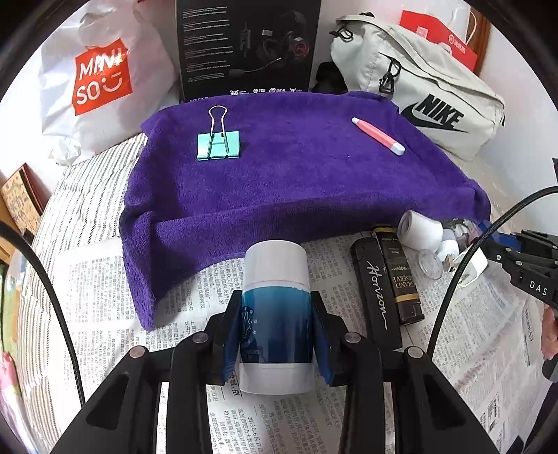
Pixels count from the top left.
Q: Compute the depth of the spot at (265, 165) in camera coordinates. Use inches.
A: approx. 7.4 inches
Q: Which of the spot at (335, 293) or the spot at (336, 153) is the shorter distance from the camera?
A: the spot at (335, 293)
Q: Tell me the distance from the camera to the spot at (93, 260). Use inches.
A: approx. 5.0 inches
